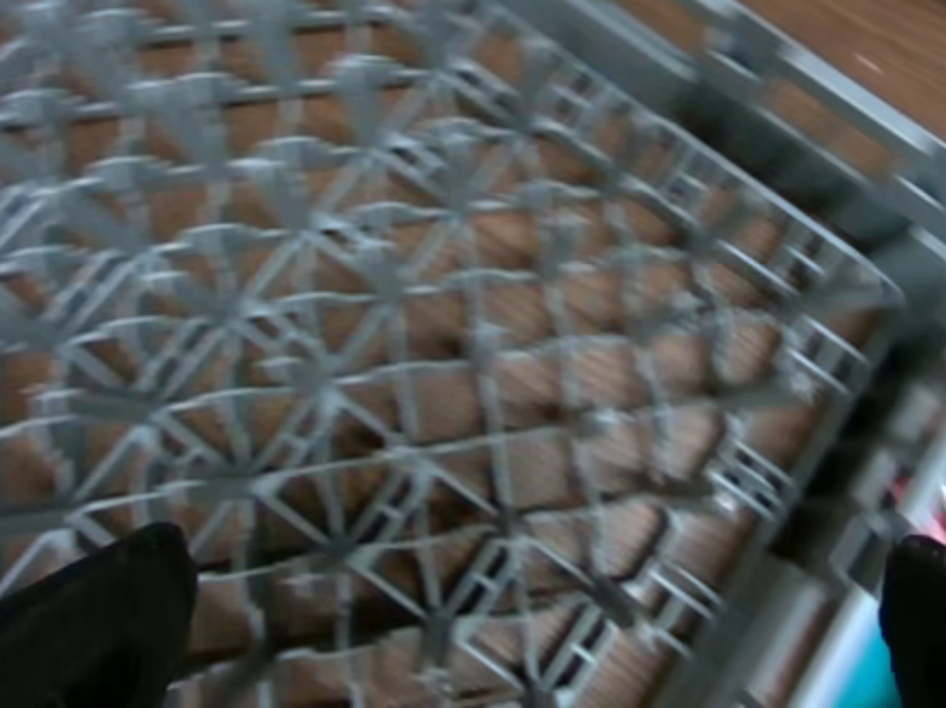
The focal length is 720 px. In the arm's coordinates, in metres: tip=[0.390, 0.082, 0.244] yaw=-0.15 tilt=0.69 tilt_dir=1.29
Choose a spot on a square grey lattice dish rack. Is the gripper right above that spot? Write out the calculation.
Square grey lattice dish rack: pixel (398, 260)
Where the gripper would land: (478, 504)
Error right in the image ~ -0.042 m
Error up in the image ~ 0.114 m
Image right, in the arm's axes = (cos(yaw), sin(yaw)) = (cos(-0.15), sin(-0.15)) = (0.989, -0.149)
Image up, in the arm's axes = (-sin(yaw), cos(yaw)) = (0.149, 0.989)
Move = error right * image right + error up * image up = -0.042 * (0.989, -0.149) + 0.114 * (0.149, 0.989) = (-0.025, 0.119) m
New position = tip + move = (0.390, 0.082) + (-0.025, 0.119) = (0.365, 0.201) m
Length of the move = sqrt((-0.025)**2 + 0.119**2) = 0.122 m
Lined up (within 0.02 m)? 0.122 >= 0.02, so no
